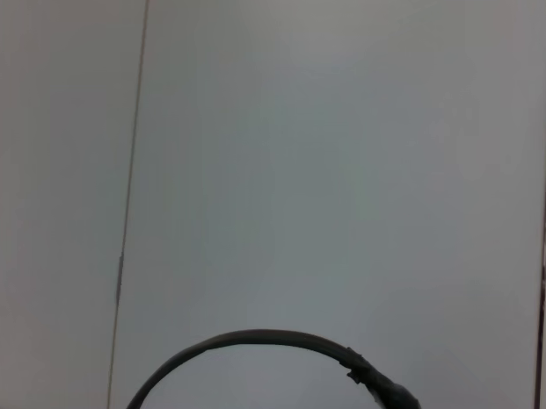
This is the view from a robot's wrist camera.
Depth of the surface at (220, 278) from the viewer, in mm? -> Maybe 501 mm.
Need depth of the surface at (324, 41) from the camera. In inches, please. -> 18.5 in, roughly.
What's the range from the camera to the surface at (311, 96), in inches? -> Depth: 18.6 in.
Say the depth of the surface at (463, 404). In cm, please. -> Depth: 39.2 cm.
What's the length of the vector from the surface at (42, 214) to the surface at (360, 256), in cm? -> 38.4 cm
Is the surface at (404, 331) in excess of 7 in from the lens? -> Yes.
